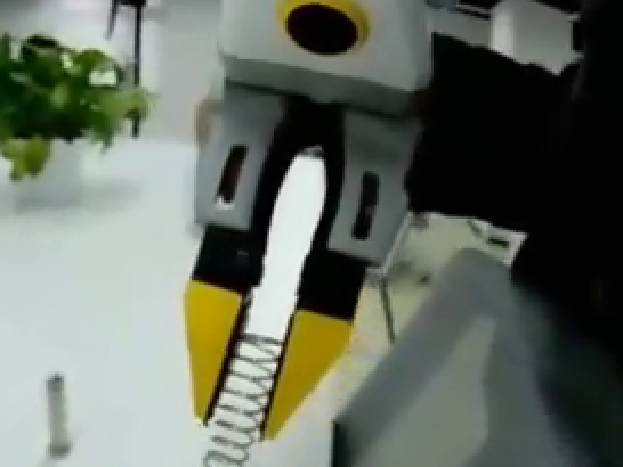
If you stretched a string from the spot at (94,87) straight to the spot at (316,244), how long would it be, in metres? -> Somewhere around 0.733 metres.
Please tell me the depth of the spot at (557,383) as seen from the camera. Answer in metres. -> It's 0.215 metres away.
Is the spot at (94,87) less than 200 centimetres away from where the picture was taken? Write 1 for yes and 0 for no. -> 1
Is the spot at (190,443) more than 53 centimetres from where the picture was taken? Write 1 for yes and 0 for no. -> 0
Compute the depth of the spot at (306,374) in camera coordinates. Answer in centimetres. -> The depth is 15.8 centimetres.
